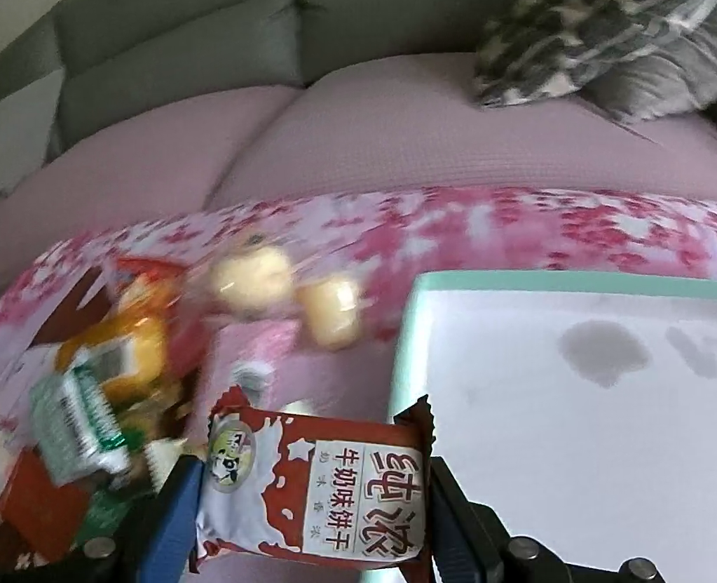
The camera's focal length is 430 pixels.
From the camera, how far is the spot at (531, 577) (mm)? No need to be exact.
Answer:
61
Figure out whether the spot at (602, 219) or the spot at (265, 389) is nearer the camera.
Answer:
spot at (265, 389)
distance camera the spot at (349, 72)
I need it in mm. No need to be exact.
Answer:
774
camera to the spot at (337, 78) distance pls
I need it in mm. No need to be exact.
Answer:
753
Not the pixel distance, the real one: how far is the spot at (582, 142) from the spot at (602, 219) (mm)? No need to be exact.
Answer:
142
